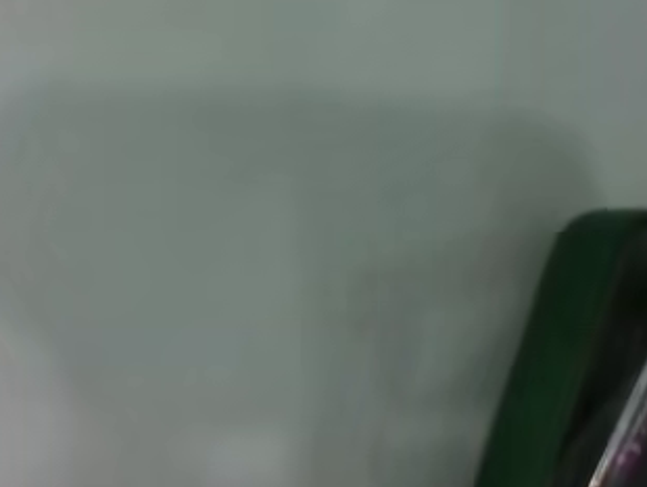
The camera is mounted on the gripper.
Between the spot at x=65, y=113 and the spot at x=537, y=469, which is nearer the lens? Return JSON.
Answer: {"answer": "spot at x=65, y=113"}
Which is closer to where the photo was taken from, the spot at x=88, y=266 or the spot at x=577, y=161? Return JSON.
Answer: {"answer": "spot at x=88, y=266"}
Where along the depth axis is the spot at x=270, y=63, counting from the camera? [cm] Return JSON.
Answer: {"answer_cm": 16.4}
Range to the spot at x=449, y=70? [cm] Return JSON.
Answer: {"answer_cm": 17.8}
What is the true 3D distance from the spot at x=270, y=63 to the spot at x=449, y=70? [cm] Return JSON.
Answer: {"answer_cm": 2.9}
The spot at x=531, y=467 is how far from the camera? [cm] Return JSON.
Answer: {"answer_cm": 17.5}
